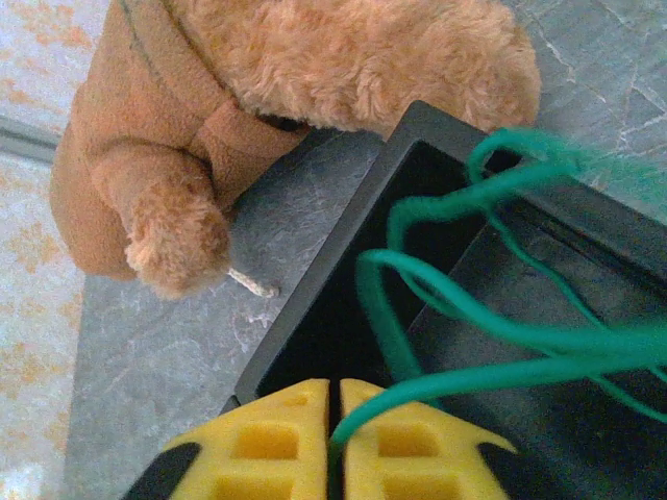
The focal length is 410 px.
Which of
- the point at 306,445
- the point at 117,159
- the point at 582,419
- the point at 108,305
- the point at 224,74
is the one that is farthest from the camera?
the point at 108,305

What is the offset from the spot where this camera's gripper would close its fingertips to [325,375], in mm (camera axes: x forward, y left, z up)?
(72, 5, -17)

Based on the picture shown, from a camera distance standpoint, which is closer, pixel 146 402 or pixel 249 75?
pixel 249 75

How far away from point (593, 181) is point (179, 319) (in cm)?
28.9

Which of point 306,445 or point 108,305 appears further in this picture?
point 108,305

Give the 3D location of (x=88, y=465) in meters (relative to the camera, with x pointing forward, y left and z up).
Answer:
(0.381, 0.236, -0.207)

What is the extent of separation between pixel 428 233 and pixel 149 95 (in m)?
0.130

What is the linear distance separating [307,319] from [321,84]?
3.58 inches

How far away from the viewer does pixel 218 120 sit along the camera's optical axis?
174mm

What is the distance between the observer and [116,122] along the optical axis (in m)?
0.184

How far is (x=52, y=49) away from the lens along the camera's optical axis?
1.111 ft

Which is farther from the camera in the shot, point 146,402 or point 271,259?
point 146,402

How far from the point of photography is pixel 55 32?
319 millimetres

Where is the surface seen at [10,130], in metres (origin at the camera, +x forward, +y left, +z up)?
(0.453, 0.367, 0.130)

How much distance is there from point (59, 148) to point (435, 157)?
9.15 inches

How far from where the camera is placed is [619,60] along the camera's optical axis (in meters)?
0.157

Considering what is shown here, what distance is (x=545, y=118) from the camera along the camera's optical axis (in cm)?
17.1

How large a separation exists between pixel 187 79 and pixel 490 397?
180mm

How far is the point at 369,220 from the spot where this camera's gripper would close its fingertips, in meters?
0.054

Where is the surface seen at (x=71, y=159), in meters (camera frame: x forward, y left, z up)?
(0.226, 0.149, 0.049)

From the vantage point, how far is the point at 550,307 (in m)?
0.158

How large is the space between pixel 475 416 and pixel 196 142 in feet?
0.554

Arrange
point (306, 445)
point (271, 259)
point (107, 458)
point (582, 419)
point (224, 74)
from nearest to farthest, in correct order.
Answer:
1. point (306, 445)
2. point (582, 419)
3. point (224, 74)
4. point (271, 259)
5. point (107, 458)

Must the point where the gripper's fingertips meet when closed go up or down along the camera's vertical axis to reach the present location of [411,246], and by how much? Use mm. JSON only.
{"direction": "up", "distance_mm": 35}

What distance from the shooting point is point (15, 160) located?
47.1 centimetres

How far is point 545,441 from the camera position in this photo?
15.2 cm

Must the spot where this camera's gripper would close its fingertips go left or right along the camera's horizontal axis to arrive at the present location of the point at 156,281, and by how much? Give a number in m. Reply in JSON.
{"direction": "left", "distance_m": 0.080}
